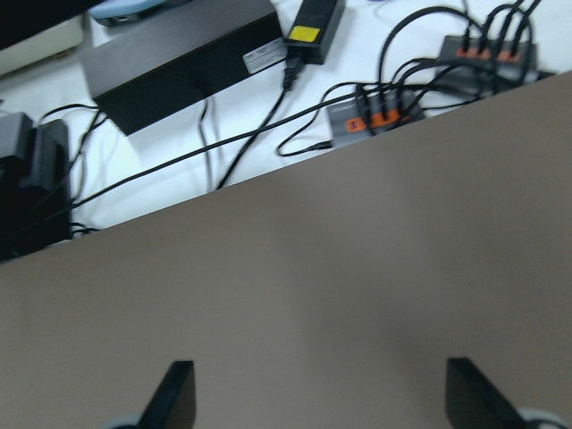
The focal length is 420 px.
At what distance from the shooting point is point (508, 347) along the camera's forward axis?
27.3cm

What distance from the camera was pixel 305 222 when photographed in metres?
0.31

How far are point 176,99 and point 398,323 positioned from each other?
35.5cm

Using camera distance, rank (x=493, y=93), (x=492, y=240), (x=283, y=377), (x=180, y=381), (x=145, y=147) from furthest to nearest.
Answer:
1. (x=145, y=147)
2. (x=493, y=93)
3. (x=492, y=240)
4. (x=283, y=377)
5. (x=180, y=381)

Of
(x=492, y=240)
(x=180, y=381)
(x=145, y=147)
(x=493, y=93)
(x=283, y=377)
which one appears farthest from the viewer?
(x=145, y=147)

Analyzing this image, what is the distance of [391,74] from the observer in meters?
0.49

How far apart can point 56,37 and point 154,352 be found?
1.637ft

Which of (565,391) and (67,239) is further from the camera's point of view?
(67,239)

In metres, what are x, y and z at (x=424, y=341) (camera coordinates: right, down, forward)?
(0.090, 0.082, 0.273)

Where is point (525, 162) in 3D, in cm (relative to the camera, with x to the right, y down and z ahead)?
(20.2, -4.6, 35.1)

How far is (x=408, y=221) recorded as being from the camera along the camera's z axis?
1.037 feet

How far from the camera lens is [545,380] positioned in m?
0.26

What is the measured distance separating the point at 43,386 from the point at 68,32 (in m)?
0.49

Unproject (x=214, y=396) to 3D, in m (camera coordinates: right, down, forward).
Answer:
(-0.043, 0.108, 0.250)

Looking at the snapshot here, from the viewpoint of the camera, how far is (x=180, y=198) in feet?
1.49

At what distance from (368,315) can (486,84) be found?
0.28m

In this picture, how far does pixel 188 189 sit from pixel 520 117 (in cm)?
33.5

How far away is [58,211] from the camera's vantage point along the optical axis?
1.552ft

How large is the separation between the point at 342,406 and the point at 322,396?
1.3 centimetres

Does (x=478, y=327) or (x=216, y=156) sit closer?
(x=478, y=327)

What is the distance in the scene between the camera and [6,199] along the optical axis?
45.4 cm

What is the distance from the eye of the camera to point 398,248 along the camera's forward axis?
30.5 cm

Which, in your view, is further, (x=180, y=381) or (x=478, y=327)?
(x=478, y=327)
